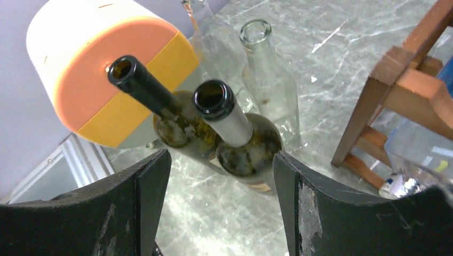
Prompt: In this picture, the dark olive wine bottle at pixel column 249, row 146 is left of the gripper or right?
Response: The dark olive wine bottle at pixel column 249, row 146? right.

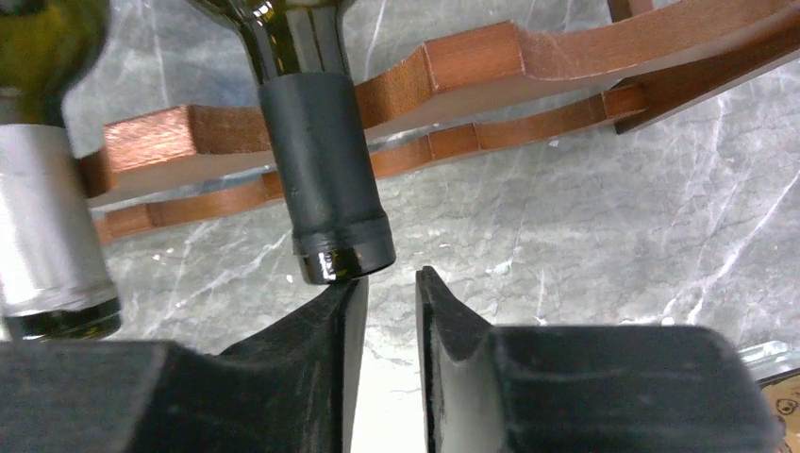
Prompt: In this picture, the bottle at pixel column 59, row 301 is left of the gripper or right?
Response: The bottle at pixel column 59, row 301? left.

